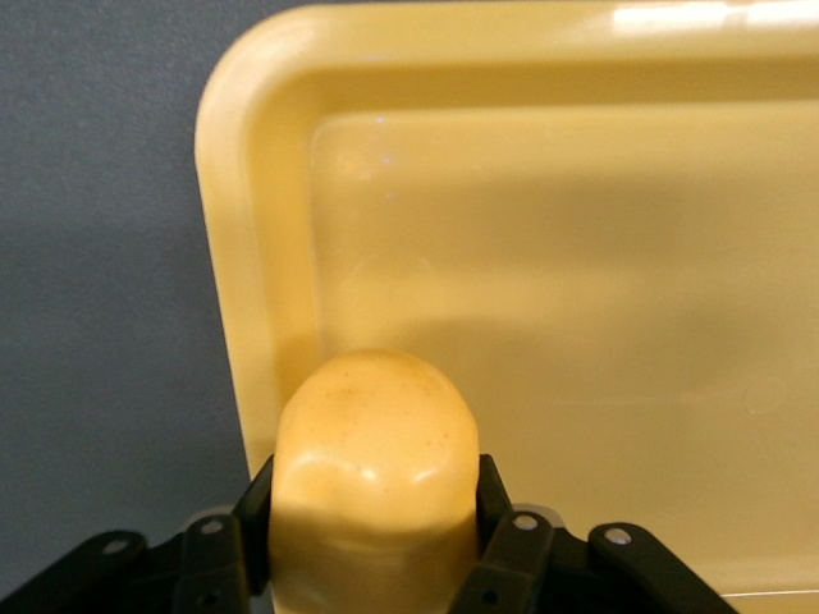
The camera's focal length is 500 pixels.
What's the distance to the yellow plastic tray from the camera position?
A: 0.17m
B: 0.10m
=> A
